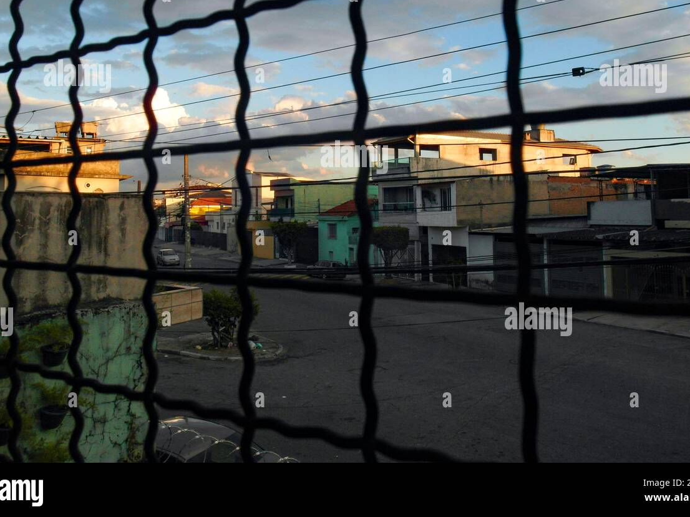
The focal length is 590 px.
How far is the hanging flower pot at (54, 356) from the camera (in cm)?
725.8
